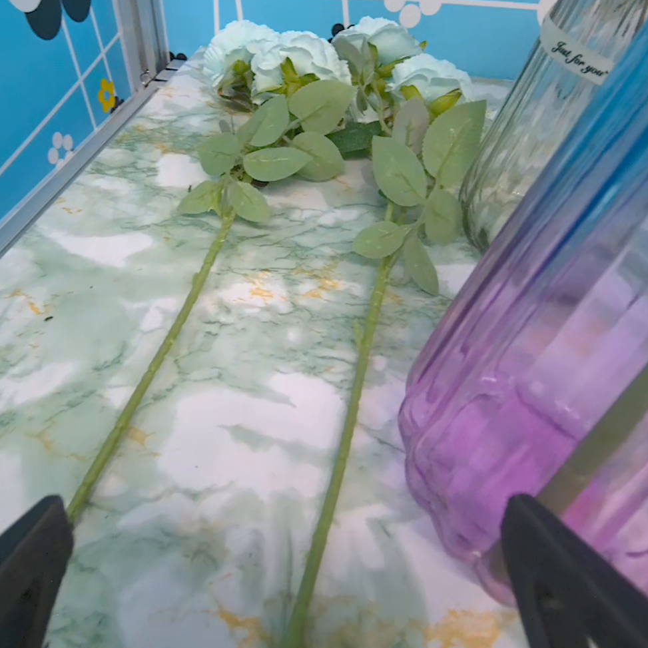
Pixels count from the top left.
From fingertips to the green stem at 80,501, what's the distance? The gap is 11.5cm.
